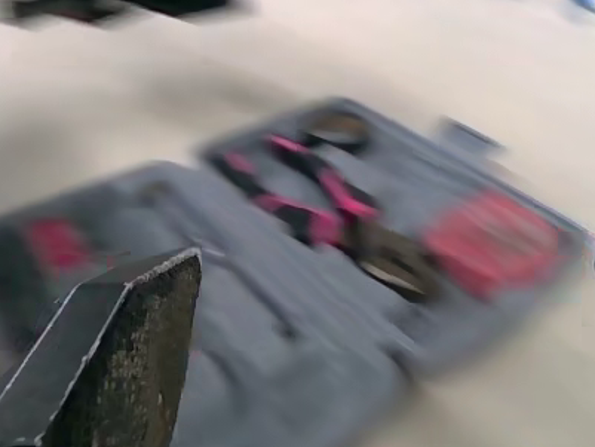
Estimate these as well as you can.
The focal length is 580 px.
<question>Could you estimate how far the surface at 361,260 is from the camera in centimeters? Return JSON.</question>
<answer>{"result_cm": 26.2}</answer>
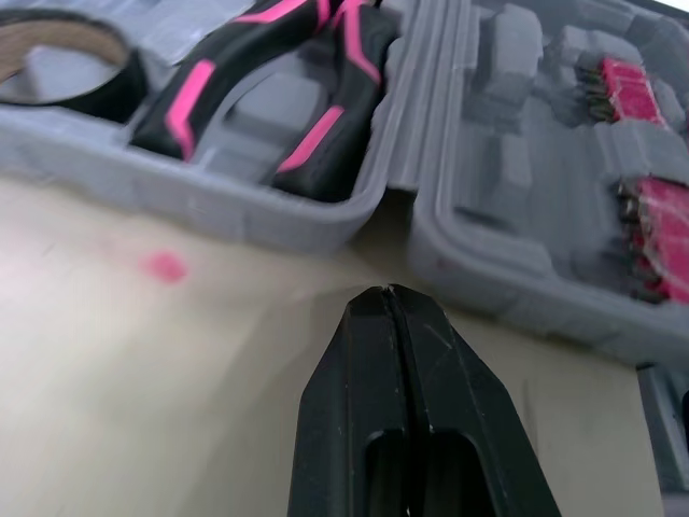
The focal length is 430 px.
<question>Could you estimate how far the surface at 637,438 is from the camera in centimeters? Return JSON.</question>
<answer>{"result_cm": 9.2}</answer>
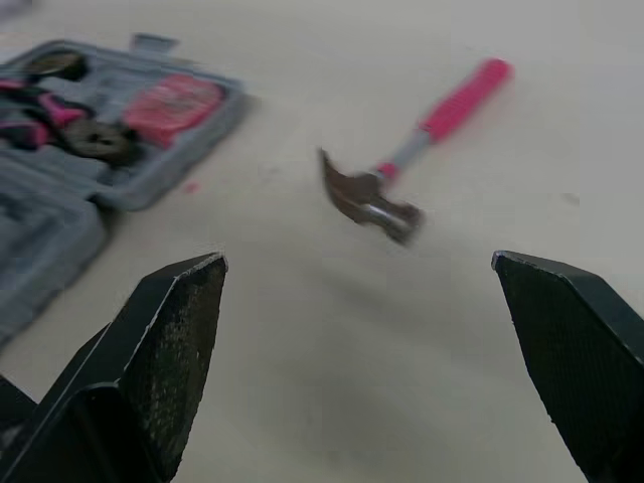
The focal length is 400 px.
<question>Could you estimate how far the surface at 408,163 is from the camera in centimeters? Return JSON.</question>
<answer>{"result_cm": 22.4}</answer>
